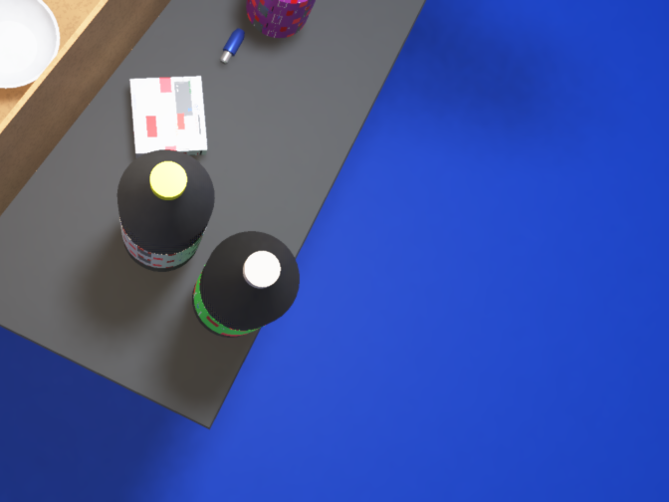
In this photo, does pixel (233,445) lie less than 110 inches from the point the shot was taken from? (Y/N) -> Y
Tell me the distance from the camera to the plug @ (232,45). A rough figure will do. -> 46 inches
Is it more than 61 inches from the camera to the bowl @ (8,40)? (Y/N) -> N
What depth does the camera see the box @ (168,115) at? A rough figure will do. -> 44 inches
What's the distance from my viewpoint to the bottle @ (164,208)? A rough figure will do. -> 34 inches
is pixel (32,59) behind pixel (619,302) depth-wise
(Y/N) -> N
